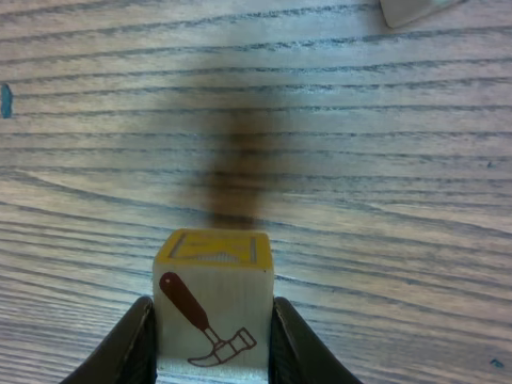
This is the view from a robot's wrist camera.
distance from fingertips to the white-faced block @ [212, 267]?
0.019 m
